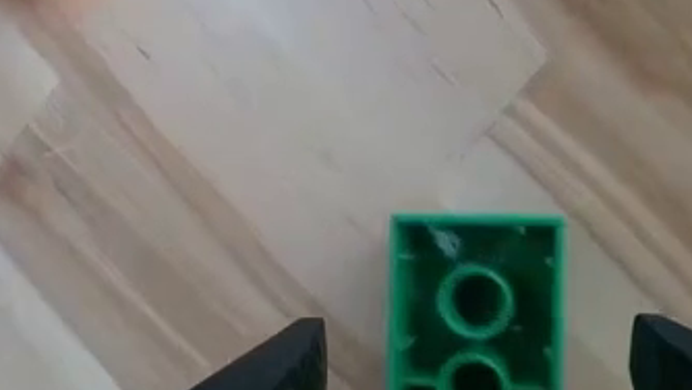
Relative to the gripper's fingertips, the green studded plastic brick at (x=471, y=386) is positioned 0.2 centimetres left, 1.7 centimetres down and 1.2 centimetres forward.
